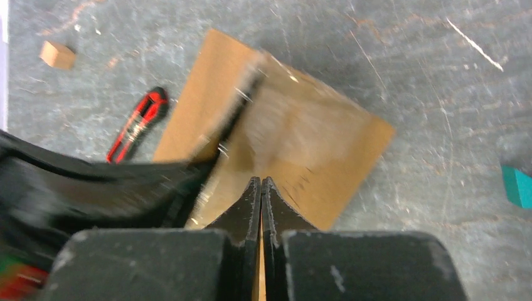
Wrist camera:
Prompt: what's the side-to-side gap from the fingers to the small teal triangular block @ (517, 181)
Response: 0.218 m right

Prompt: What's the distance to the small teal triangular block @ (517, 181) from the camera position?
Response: around 0.230 m

